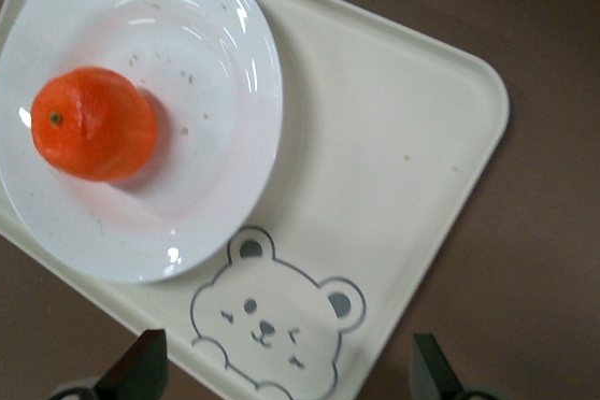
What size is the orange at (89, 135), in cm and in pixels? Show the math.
Actual size ~ 7.2 cm
Edges: (76, 176), (111, 71)
Size in the image = sqrt((111 - 76)**2 + (176 - 71)**2) = 111 px
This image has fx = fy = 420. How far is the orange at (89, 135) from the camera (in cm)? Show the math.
Distance from the camera = focal length * actual size / size in the image = 420 * 7.2 / 111 = 27.2 cm
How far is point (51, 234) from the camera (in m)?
0.324
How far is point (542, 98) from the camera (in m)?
0.238
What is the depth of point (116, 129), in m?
0.257
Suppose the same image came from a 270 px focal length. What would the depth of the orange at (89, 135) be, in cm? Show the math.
Distance from the camera = focal length * actual size / size in the image = 270 * 7.2 / 111 = 17.5 cm
